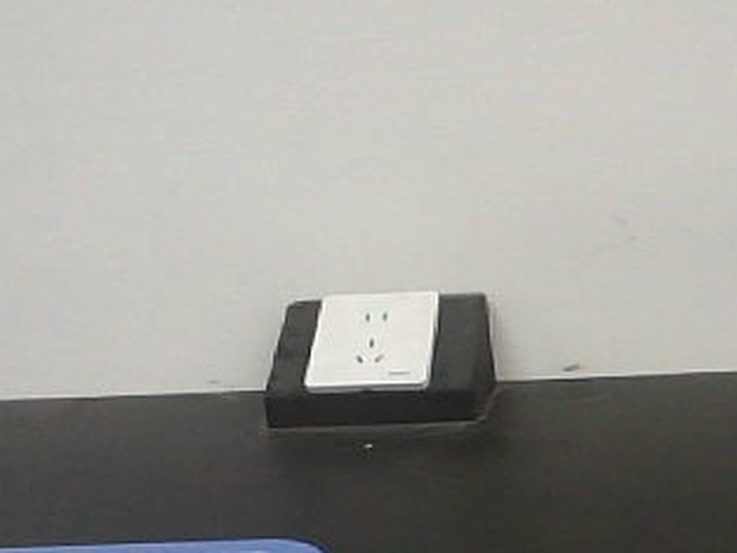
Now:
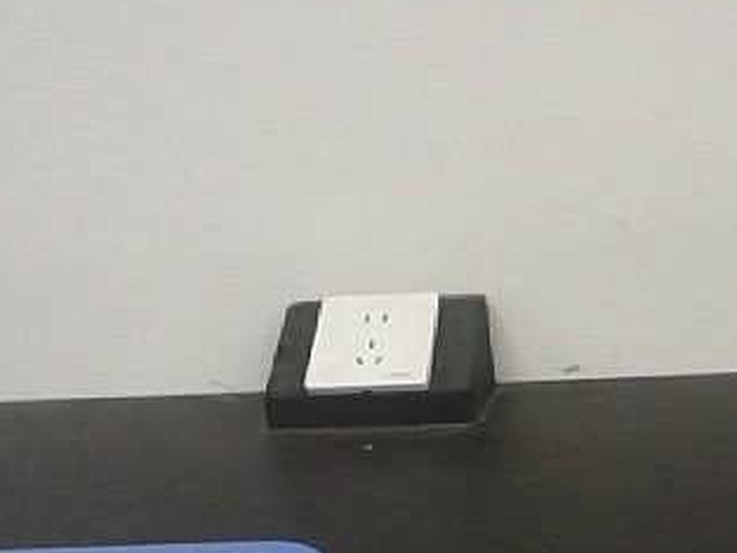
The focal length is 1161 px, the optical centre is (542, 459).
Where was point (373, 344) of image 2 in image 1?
[373, 343]
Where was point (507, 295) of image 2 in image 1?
[507, 293]
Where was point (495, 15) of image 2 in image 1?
[495, 13]
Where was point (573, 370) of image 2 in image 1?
[573, 369]
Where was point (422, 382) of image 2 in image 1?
[422, 381]
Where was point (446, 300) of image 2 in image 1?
[446, 298]
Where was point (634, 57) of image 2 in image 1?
[634, 56]
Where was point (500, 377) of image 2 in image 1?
[500, 376]
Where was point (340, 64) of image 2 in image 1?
[340, 63]
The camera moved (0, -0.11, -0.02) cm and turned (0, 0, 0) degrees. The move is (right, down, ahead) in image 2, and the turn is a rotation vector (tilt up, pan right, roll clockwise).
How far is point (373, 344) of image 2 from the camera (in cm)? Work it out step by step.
In image 1: (373, 343)
Lens distortion: small
Corrected for the turn = (373, 343) rotated by (0, 0, 0) degrees = (373, 343)
Shift in y = 343 - 344 = -1 px, too small to triangulate
Estimated depth ≈ 80.8 cm
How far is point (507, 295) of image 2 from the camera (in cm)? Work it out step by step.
In image 1: (507, 293)
Lens distortion: small
Corrected for the turn = (507, 293) rotated by (0, 0, 0) degrees = (507, 293)
Shift in y = 293 - 295 = -2 px, too small to triangulate
Estimated depth ≈ 84.4 cm
